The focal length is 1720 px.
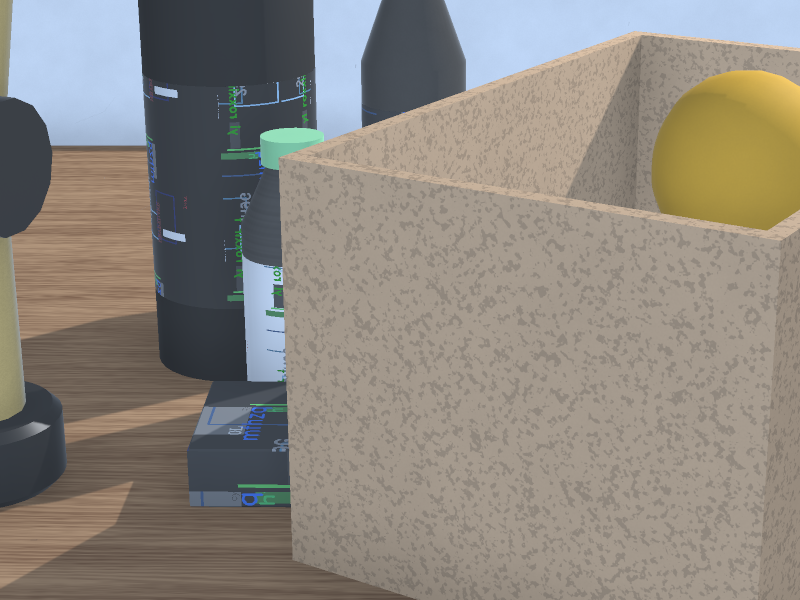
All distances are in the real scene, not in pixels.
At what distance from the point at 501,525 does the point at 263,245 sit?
22.0cm

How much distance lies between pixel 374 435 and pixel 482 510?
0.171ft

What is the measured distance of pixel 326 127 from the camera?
1367 millimetres

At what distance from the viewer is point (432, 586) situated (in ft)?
2.191

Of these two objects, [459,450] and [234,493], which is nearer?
[459,450]

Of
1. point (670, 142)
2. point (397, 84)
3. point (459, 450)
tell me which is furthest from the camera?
point (397, 84)

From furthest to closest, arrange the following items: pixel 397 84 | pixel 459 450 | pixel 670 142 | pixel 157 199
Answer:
pixel 397 84 → pixel 157 199 → pixel 670 142 → pixel 459 450

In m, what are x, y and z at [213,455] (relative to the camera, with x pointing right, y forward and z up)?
(-0.081, 0.744, -0.067)

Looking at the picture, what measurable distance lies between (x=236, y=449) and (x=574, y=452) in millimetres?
187

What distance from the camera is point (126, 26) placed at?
4.420 feet

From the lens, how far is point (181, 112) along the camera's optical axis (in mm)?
848

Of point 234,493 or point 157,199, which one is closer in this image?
point 234,493

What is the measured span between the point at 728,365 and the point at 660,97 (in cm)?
33.6

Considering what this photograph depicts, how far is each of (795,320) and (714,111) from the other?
183 mm

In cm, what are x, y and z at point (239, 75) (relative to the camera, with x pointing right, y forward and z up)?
(-7.8, 83.8, 10.9)

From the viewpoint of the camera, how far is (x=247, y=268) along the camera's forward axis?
2.674 ft

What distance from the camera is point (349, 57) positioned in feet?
4.422

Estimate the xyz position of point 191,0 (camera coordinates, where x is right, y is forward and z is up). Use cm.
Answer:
(-10.0, 82.7, 14.4)

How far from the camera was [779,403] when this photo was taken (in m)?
0.570

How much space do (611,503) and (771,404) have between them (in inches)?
2.97

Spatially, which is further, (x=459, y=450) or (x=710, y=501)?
(x=459, y=450)

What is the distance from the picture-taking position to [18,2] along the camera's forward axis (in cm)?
134.4

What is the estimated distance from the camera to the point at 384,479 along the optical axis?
2.185 ft
